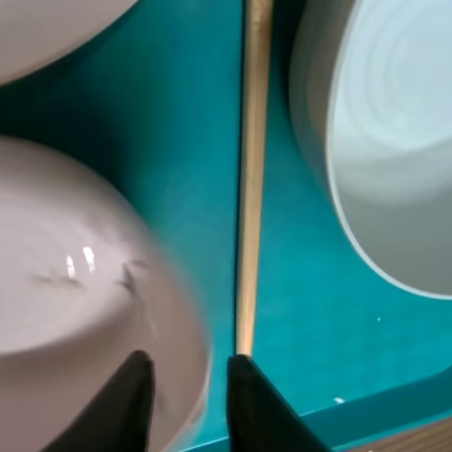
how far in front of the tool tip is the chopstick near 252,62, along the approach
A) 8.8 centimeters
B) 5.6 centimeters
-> B
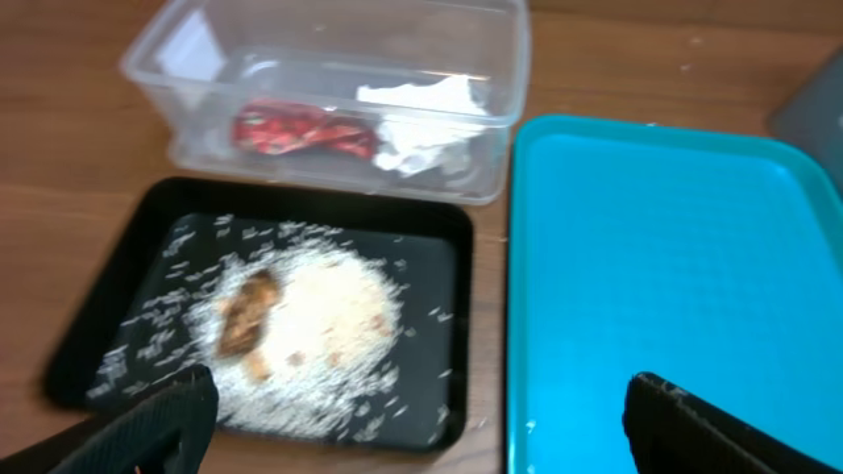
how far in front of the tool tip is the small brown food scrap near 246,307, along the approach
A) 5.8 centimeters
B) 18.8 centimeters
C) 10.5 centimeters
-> B
